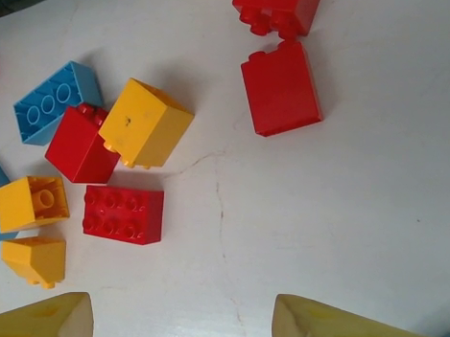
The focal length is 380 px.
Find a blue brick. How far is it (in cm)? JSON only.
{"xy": [71, 86], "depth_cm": 24.9}
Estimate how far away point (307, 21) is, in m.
0.185
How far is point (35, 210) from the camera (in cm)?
26.1
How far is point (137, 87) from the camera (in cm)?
20.8
